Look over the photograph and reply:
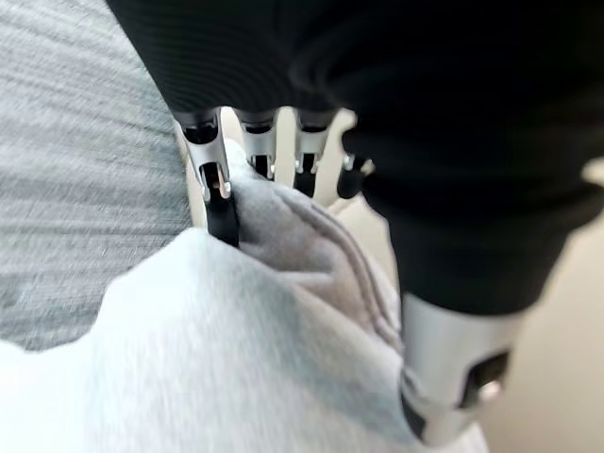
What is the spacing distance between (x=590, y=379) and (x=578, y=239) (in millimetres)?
54

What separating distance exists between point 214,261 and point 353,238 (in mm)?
57

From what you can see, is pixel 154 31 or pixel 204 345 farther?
pixel 204 345

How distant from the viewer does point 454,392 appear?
68mm

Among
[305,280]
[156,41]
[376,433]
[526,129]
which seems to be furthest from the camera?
[305,280]

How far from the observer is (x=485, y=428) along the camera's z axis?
0.13 metres

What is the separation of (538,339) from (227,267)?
5.09 inches

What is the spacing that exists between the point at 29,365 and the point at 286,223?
0.12 metres

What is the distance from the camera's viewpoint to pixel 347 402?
0.323 feet

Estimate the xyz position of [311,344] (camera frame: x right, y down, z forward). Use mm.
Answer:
(1, 36, 105)

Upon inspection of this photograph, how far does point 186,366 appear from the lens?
0.324 ft

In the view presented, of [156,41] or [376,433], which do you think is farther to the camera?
[376,433]

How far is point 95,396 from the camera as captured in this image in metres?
0.10

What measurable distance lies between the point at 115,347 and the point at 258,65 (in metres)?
0.10

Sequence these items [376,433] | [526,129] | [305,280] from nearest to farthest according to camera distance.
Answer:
1. [526,129]
2. [376,433]
3. [305,280]

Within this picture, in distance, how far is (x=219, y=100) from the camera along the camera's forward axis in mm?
85

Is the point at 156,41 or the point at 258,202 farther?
the point at 258,202

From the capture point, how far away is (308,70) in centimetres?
6.0

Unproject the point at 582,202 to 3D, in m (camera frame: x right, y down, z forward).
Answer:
(0.042, -0.006, 0.045)

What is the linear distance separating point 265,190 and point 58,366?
0.10 m

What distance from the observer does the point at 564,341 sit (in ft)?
0.38

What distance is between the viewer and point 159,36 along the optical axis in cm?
6.3

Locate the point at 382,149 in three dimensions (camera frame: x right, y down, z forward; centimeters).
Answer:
(1.3, -1.7, 5.4)
